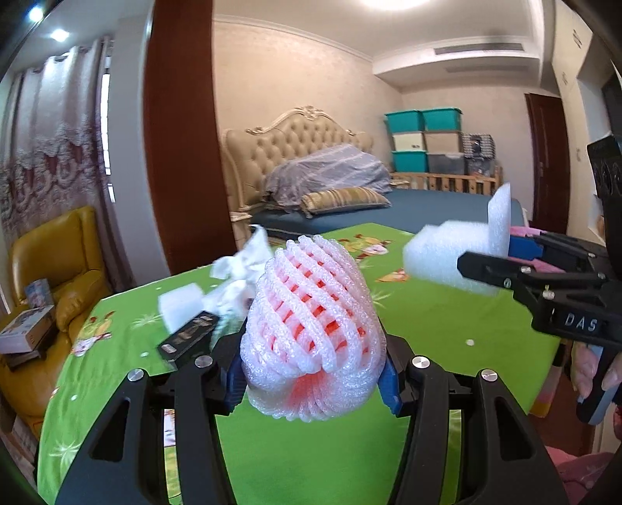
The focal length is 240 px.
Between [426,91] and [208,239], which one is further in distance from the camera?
[426,91]

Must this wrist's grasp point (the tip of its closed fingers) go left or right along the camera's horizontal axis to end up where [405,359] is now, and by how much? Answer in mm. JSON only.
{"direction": "right", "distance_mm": 35}

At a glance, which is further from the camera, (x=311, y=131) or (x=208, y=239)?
(x=311, y=131)

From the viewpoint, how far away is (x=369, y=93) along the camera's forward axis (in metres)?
2.998

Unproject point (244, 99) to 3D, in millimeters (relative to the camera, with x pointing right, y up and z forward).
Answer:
(-656, 1503, 1872)

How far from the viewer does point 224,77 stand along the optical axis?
66.13 inches

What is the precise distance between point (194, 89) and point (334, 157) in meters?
1.551

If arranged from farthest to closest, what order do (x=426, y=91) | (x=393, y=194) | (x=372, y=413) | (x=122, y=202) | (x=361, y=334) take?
(x=426, y=91)
(x=393, y=194)
(x=122, y=202)
(x=372, y=413)
(x=361, y=334)

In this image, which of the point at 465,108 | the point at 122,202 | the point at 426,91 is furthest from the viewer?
the point at 426,91

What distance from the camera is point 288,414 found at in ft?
0.311

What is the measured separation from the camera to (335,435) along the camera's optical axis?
15.3cm

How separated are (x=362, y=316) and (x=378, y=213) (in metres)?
1.388

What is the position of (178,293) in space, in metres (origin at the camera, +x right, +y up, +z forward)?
(-0.197, -0.054, 0.309)

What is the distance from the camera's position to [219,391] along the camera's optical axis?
0.213 ft

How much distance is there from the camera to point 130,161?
110.2 cm

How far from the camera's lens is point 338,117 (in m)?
2.666

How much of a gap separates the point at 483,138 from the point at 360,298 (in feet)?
11.278

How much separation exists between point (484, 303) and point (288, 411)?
1.026 ft

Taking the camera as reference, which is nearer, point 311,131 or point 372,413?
point 372,413

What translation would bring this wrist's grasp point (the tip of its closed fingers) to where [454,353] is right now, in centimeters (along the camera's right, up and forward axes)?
(15.2, -6.9, 7.9)

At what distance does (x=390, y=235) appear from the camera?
0.594 meters

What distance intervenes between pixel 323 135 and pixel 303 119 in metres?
0.300

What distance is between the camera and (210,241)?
0.805m

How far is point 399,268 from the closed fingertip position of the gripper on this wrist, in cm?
32.5

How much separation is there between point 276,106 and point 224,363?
259.9 centimetres

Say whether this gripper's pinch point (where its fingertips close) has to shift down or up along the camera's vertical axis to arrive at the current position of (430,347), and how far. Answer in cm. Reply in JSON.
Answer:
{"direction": "down", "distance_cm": 6.5}

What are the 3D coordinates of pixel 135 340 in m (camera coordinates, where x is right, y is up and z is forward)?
(-0.278, -0.131, 0.284)
